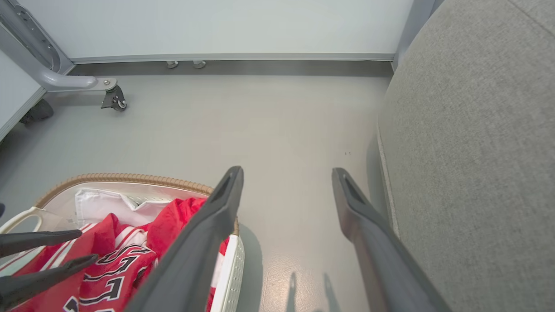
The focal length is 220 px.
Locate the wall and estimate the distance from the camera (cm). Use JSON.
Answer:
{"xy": [215, 24], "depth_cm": 51.7}

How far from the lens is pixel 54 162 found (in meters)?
0.525

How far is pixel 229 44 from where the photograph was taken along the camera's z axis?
55.5 cm

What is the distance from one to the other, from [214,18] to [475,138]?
21.50 inches

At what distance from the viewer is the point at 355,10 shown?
0.460 meters

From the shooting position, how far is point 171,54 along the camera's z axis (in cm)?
59.7

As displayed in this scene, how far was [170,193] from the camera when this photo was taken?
1.011 ft

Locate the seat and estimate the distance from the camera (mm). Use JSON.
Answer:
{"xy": [479, 128], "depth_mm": 153}

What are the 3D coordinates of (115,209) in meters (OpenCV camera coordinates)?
(-0.249, 0.083, 0.340)

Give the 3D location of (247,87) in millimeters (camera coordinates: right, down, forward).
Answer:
(-82, -188, 612)

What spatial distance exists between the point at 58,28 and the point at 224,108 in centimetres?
49.6

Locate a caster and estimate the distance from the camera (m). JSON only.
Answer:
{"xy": [109, 94], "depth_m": 0.566}

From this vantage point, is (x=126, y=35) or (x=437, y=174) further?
(x=126, y=35)

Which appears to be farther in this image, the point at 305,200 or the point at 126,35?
the point at 126,35

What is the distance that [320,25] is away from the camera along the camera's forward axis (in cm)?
49.5

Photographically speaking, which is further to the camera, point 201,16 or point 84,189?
point 201,16

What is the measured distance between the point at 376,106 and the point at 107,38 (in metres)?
0.718

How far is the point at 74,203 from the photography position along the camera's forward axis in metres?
0.318

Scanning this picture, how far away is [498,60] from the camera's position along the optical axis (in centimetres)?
15.2

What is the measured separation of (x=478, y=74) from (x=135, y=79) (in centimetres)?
80.6
